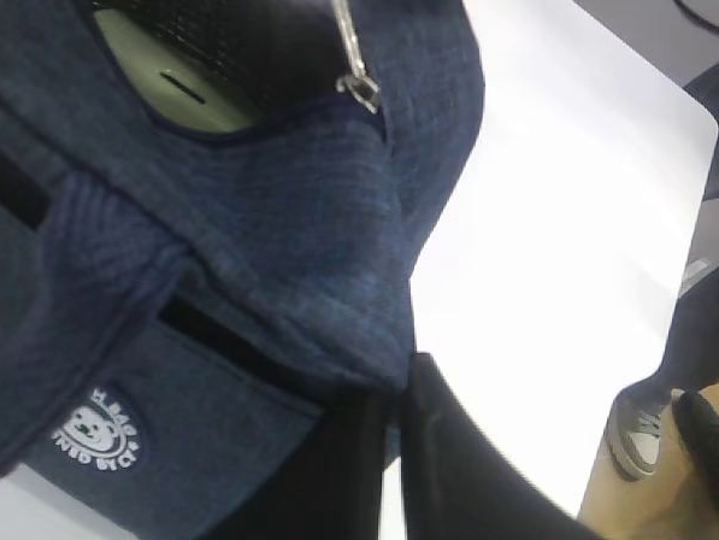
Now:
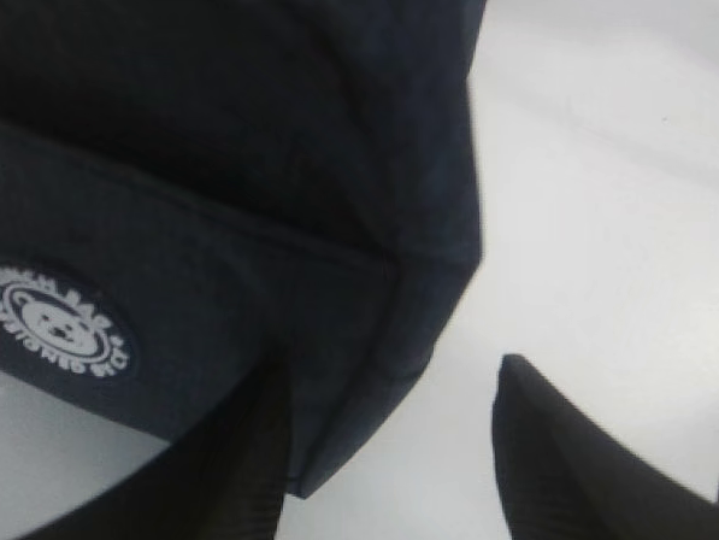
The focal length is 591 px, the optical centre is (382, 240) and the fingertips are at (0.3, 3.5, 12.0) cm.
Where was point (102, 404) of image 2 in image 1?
[87, 491]
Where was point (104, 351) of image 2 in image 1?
[116, 450]
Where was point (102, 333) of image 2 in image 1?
[124, 437]
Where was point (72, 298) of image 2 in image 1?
[113, 408]
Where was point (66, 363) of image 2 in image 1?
[76, 453]
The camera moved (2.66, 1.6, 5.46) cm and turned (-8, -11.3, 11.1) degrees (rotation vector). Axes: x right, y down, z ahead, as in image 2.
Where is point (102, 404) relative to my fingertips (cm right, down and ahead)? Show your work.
In image 1: (87, 491)
Lens distortion: small
Corrected for the turn = (87, 491) rotated by (8, 11.3, -11.1) degrees = (270, 421)
Disparity in x = 270 - 102 = 168 px
Pixels from centre = 270 - 382 = -112 px
Depth = (focal length · move right - pixels from centre · move ahead) / disparity = (591 · 2.66 - (-112) · 5.46) / 168 = (1572.06 - (-611.52)) / 168 = 2183.58 / 168 = 13.0 cm
Right of the camera = (x - centre x) · depth / focal length = (102 - 382) · 13.0 / 591 = -6.2 cm
Down from the camera = (y - centre y) · depth / focal length = (404 - 240) · 13.0 / 591 = 3.6 cm
From the fingertips = (right, down, depth) - fingertips = (-6.2, 3.6, 13.0) - (0.3, 3.5, 12.0) = (-6.5, 0.1, 1.0) cm
If I closed now, would that point be between the fingertips? no
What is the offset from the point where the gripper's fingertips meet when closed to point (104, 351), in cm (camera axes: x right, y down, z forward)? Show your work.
In image 1: (116, 450)
Lens distortion: small
Corrected for the turn = (116, 450) rotated by (8, 11.3, -11.1) degrees = (286, 383)
Disparity in x = 286 - 104 = 182 px
Pixels from centre = 286 - 382 = -96 px
Depth = (focal length · move right - pixels from centre · move ahead) / disparity = (591 · 2.66 - (-96) · 5.46) / 182 = (1572.06 - (-524.16)) / 182 = 2096.22 / 182 = 11.5 cm
Right of the camera = (x - centre x) · depth / focal length = (104 - 382) · 11.5 / 591 = -5.4 cm
Down from the camera = (y - centre y) · depth / focal length = (351 - 240) · 11.5 / 591 = 2.2 cm
From the fingertips = (right, down, depth) - fingertips = (-5.4, 2.2, 11.5) - (0.3, 3.5, 12.0) = (-5.7, -1.3, -0.5) cm
If I closed now, would that point be between the fingertips? no
